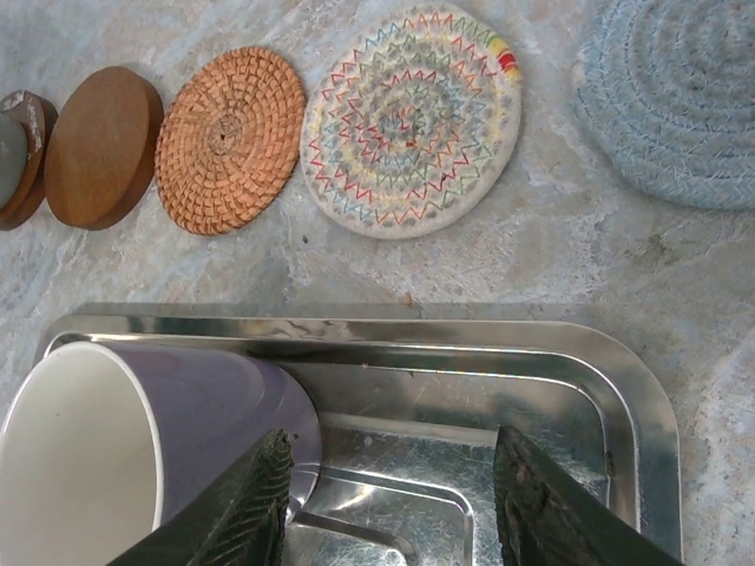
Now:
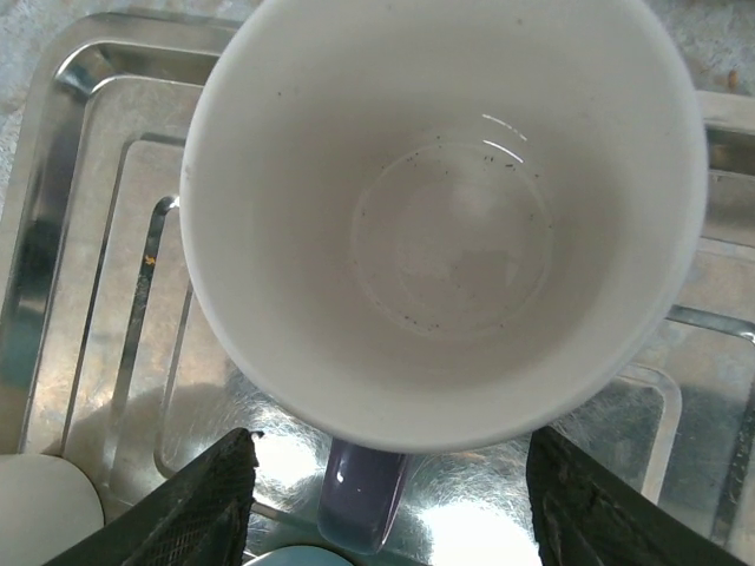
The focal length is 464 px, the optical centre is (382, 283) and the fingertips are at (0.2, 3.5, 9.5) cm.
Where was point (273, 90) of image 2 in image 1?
[54, 411]
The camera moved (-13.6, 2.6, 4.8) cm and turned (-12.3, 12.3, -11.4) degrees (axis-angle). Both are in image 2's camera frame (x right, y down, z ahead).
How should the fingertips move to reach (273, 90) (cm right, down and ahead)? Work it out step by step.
Match in image 1: (54, 411)
Lens distortion: small
With the camera's turn undone = (54, 411) rotated by (12.3, -12.3, 11.4) degrees = (-127, 234)
Parallax in x = -127 - 273 = -400 px
Pixels from centre = -127 - 382 = -509 px
Depth = (focal length · move right - pixels from centre · move ahead) / parallax = (464 · (-13.6) - (-509) · 4.8) / (-400) = (-6310.4 - (-2443.2)) / (-400) = -3867.2 / (-400) = 9.7 cm
Right of the camera = (x - centre x) · depth / focal length = (273 - 382) · 9.7 / 464 = -2.3 cm
Down from the camera = (y - centre y) · depth / focal length = (90 - 283) · 9.7 / 464 = -4.0 cm
Offset = (right, down, depth) - fingertips = (-2.3, -4.0, 9.7) - (0.2, 3.5, 9.5) = (-2.5, -7.5, 0.2) cm
Would closing now pinch that exact spot? no
